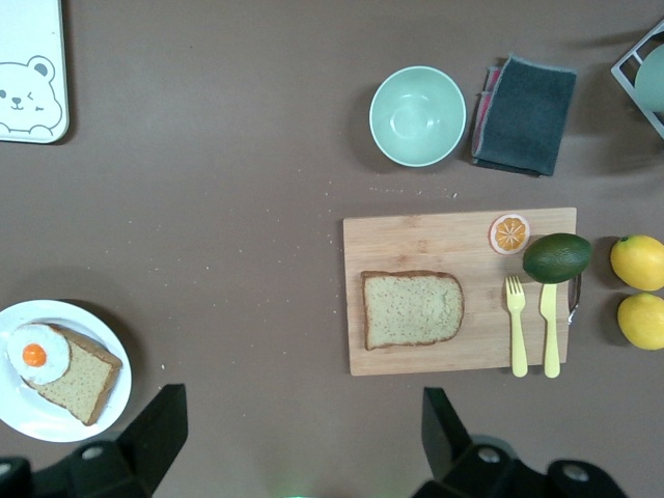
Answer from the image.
In gripper coordinates, the offset from the fingertips to the wooden cutting board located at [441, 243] is 16.5 cm right, 2.3 cm up and 40.4 cm forward.
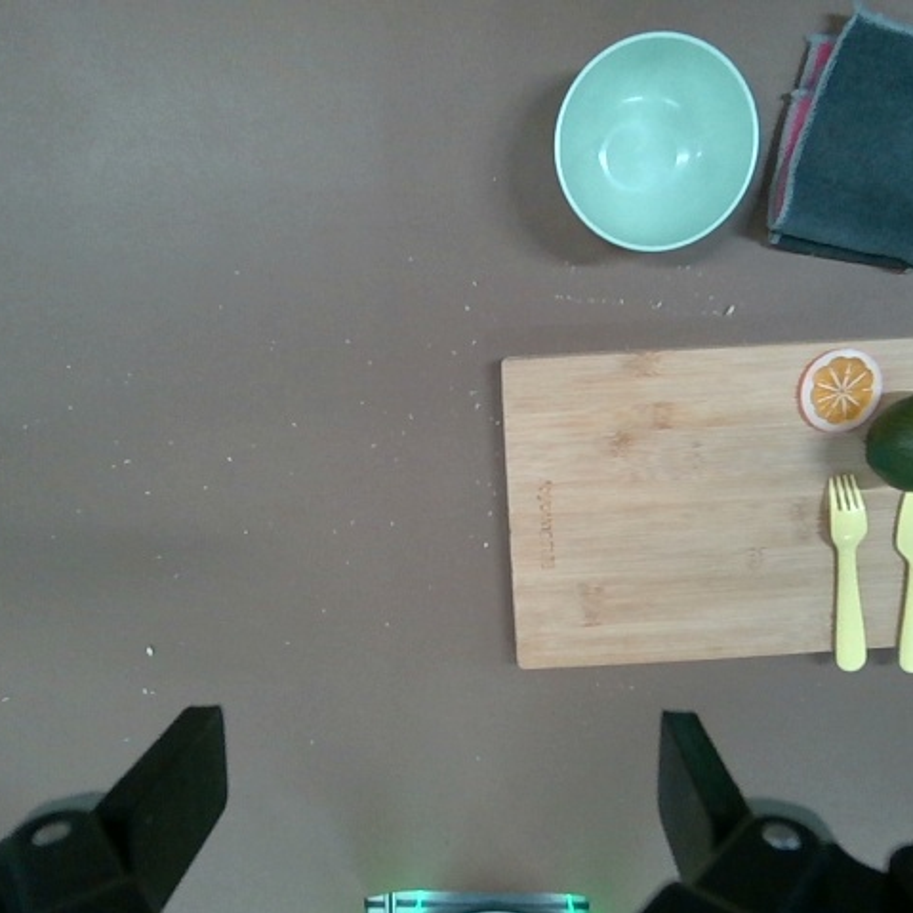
In gripper coordinates, the offset from the fingertips to the green bowl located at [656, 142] is 11.4 cm right, 22.5 cm up and 32.7 cm forward.
